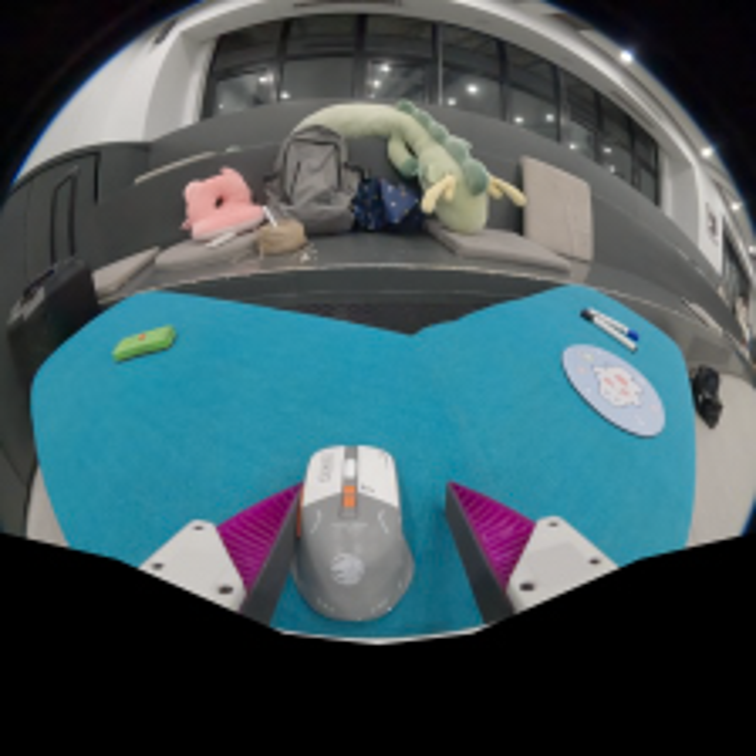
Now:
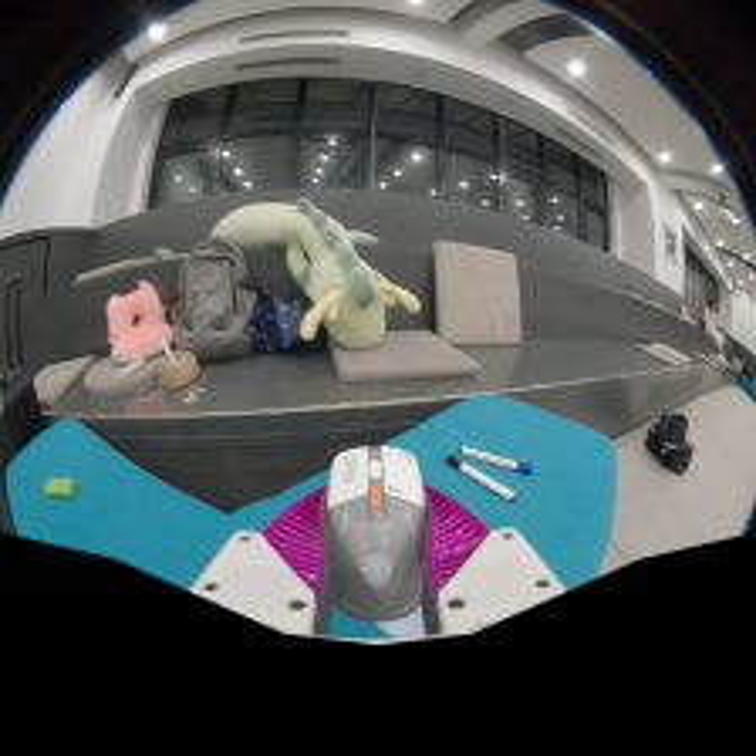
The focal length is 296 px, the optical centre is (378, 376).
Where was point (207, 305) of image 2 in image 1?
[310, 181]
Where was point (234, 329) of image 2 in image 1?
[340, 204]
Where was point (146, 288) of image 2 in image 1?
[230, 173]
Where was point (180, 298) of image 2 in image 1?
[278, 176]
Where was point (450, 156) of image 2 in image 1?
[514, 92]
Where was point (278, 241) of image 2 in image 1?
[379, 133]
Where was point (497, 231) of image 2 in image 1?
[565, 162]
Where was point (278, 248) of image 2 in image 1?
[378, 139]
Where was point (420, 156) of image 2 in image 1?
[486, 88]
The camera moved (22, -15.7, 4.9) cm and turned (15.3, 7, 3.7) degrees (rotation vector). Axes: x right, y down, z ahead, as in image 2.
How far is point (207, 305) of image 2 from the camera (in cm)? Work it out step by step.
Same point in image 1: (310, 181)
Lens distortion: too large to triangulate
Depth by eye: about 88.6 cm
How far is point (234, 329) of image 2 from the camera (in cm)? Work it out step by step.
Same point in image 1: (340, 204)
Lens distortion: too large to triangulate
Depth by eye: about 92.4 cm
